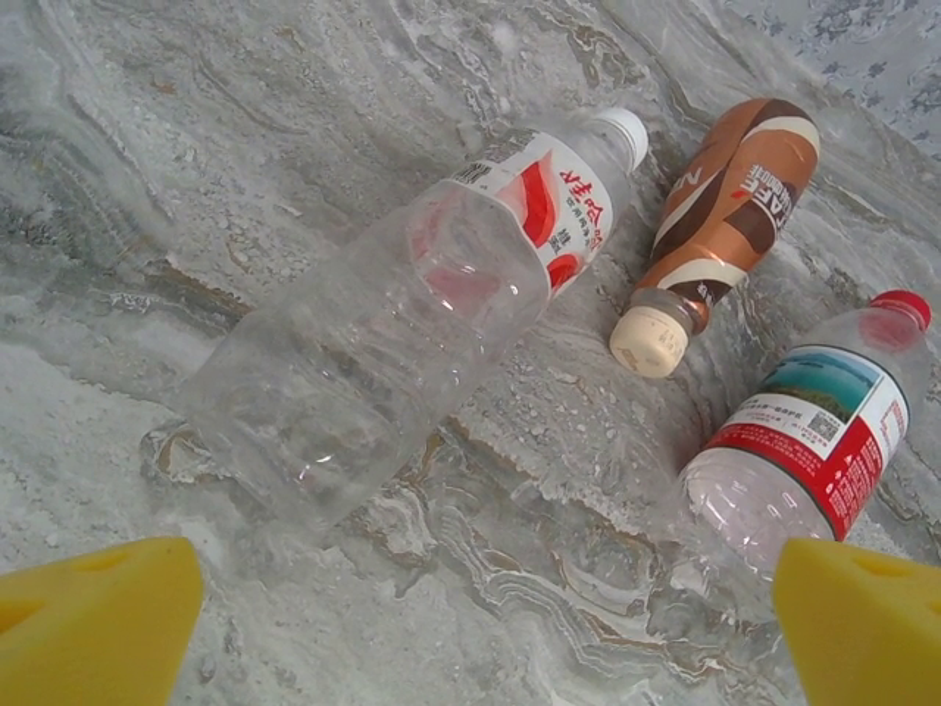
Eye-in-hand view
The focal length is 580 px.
Query: Which of the image's two halves, right or left, should you print if you want the brown bottle located at [735, 190] in the print?
A. left
B. right
Result: B.
Query: If the photo were rotated a quarter turn counterclockwise, would the red-capped bottle located at [803, 443] end up nearer the top or bottom?
A. bottom
B. top
Result: B.
